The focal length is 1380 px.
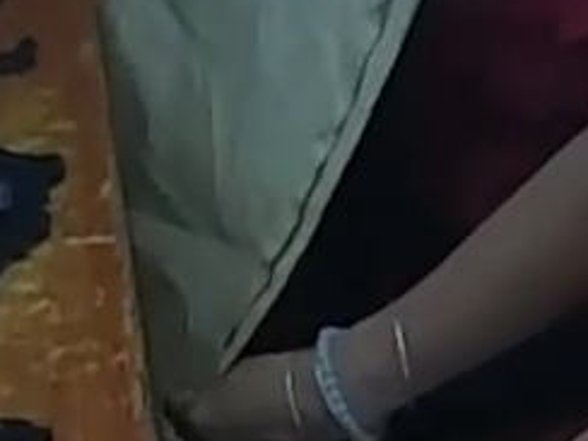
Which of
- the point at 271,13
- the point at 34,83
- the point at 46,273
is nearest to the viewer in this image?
the point at 46,273

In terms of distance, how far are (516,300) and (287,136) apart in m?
0.157

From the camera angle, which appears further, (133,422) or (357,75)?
(357,75)

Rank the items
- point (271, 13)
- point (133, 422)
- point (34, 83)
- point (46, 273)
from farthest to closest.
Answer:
point (34, 83) > point (271, 13) > point (46, 273) > point (133, 422)

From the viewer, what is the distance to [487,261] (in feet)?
2.262

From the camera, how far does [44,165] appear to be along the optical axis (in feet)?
2.454

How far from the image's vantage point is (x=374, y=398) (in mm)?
720

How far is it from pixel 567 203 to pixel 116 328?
220 mm

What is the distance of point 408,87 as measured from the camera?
2.295 ft

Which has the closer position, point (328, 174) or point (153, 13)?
point (328, 174)

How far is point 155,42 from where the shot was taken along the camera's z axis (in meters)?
0.948

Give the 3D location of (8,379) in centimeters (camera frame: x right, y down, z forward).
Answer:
(-13.3, 7.4, 63.6)

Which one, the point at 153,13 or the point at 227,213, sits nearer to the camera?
the point at 227,213

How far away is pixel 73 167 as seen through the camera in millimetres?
791

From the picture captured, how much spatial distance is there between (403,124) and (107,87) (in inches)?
10.65

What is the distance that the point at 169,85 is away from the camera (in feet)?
3.094

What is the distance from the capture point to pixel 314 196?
744mm

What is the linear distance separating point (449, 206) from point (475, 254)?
0.042 meters

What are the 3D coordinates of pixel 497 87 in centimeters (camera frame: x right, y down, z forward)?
(9.9, -6.4, 69.9)

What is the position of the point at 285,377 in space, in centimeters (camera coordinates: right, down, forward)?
(-0.4, 8.5, 74.9)

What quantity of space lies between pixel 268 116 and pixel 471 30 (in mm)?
128

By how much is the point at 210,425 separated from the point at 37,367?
0.144m

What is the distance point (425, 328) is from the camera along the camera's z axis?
2.326 feet
